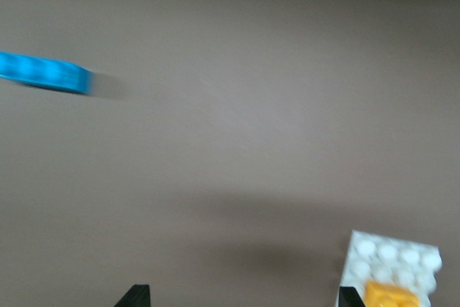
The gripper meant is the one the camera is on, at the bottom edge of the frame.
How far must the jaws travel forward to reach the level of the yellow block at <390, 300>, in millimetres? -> About 241 mm
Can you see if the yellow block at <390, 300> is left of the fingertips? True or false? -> False
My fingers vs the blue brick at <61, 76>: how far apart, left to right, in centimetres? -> 23.9 cm to the left
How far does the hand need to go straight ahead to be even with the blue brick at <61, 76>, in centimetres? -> About 23.5 cm
